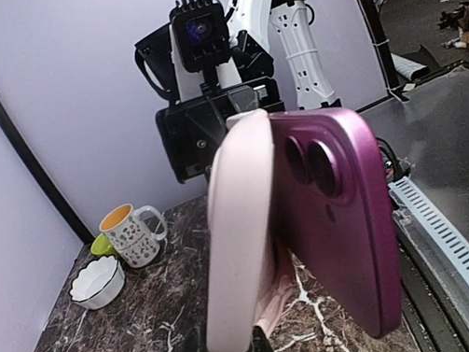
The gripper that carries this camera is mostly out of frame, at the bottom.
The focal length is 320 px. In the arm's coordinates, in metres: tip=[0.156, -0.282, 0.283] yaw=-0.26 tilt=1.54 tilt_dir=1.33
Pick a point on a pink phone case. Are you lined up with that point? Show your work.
Pink phone case: at (331, 202)
Spot straight below the gripper: below the image
Error right in the image ≈ 0.045 m
Error up in the image ≈ 0.007 m
Image right, in the arm's axes = (cos(yaw), sin(yaw)) = (cos(-0.26), sin(-0.26)) = (0.966, -0.257)
Image up, in the arm's axes = (-sin(yaw), cos(yaw)) = (0.257, 0.966)
Move = error right · image right + error up · image up = 0.045 · (0.966, -0.257) + 0.007 · (0.257, 0.966) = (0.045, -0.005) m
New position = tip + move = (0.156, -0.282) + (0.045, -0.005) = (0.201, -0.287) m
Distance to move = √(0.045² + (-0.005)²) = 0.045 m
Lined up (within 0.02 m)? 0.045 ≥ 0.02, so no
